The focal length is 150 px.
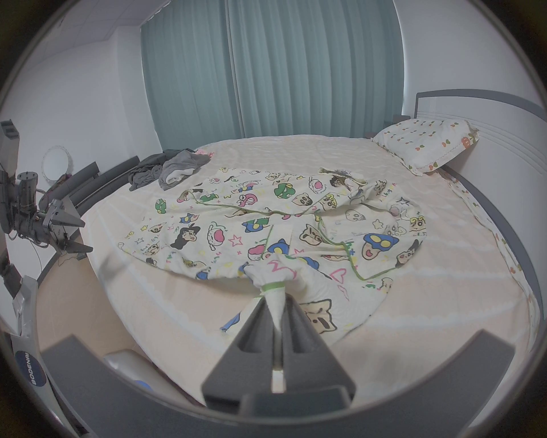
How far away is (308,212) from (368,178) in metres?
0.277

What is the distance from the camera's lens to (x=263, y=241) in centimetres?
23.8

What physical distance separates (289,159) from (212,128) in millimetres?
1625

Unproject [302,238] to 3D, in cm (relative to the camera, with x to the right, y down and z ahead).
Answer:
(4.3, 2.9, 21.6)

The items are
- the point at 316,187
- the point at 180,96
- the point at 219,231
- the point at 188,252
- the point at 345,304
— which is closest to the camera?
the point at 345,304

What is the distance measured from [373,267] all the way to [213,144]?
163.8 cm

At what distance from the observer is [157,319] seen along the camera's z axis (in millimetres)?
142

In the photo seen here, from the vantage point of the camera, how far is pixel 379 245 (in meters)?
0.173

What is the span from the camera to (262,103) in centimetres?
131.5

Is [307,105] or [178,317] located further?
[307,105]

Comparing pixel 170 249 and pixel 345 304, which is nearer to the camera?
pixel 345 304

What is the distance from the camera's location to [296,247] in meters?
0.211

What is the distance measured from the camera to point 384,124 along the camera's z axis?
109.6 centimetres

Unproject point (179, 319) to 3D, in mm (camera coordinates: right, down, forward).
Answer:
(-118, 125, 144)

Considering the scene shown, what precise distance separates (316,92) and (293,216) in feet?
5.002

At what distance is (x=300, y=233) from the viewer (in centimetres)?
22.9

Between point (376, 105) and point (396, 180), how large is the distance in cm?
132.3

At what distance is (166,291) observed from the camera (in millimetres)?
173

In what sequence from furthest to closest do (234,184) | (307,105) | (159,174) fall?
(307,105)
(159,174)
(234,184)

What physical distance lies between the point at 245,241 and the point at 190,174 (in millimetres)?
531

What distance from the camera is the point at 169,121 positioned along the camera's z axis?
5.501 ft

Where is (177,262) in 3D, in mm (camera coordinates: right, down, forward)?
(-152, 69, 206)

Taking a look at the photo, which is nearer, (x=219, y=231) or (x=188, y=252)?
(x=188, y=252)
